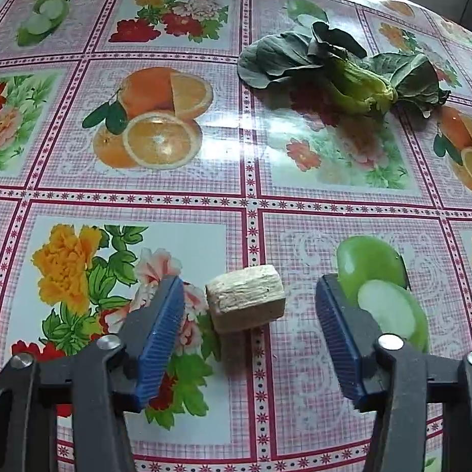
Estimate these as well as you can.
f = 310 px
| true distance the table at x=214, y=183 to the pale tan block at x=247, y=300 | 7 centimetres |
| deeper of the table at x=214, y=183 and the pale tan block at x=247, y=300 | The table |
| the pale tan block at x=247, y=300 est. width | 3 centimetres |
